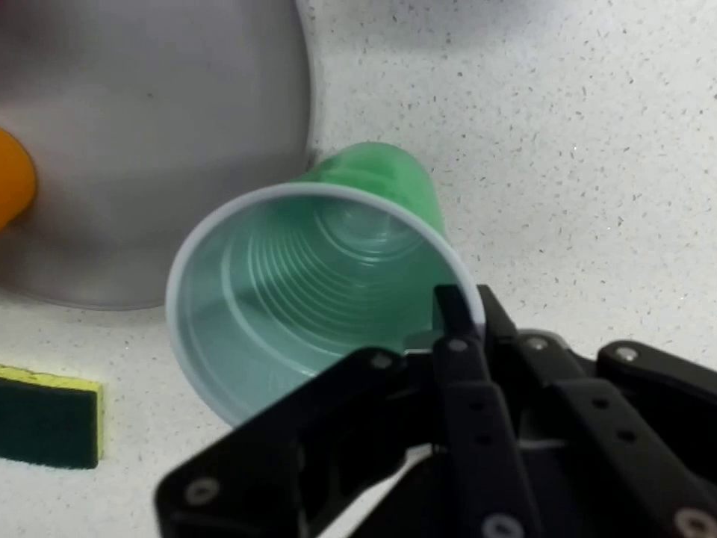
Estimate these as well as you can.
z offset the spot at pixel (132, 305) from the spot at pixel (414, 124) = 5.3 cm
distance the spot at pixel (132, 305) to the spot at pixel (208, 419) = 9.8 cm
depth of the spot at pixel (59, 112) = 29.7 cm
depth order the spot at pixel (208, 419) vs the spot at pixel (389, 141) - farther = The spot at pixel (208, 419)
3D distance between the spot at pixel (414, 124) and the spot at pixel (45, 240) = 22.6 cm
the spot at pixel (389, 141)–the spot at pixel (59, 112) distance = 17.9 cm
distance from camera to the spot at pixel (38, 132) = 30.2 cm
